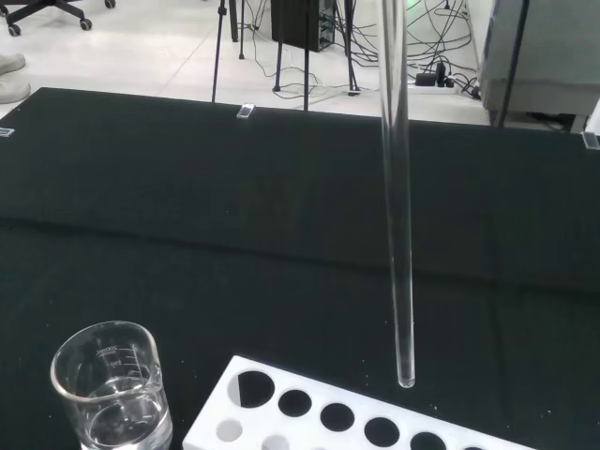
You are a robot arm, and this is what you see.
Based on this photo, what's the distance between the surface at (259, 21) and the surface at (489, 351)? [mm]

2703

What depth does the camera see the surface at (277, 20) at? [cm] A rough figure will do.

273

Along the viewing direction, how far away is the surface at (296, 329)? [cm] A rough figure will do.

53

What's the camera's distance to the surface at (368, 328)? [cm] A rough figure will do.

53

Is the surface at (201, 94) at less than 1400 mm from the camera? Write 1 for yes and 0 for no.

0

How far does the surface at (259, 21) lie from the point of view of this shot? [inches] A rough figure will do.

115

